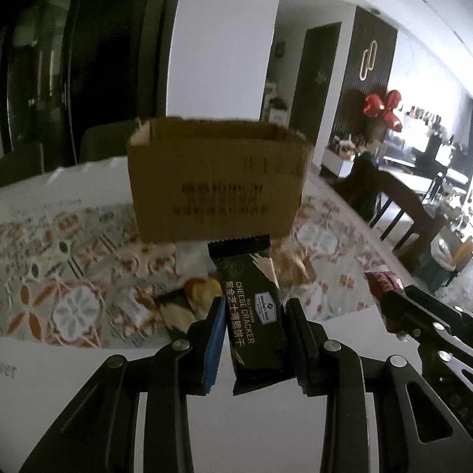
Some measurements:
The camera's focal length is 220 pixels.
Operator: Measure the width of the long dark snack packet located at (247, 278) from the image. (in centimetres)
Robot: 2.8 cm
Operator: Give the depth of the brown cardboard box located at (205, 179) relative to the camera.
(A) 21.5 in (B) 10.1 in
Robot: B
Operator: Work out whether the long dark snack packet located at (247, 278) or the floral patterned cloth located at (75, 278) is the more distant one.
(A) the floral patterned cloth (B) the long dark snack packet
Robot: A
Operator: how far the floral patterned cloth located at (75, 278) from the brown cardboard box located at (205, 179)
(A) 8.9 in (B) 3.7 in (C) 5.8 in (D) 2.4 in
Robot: A
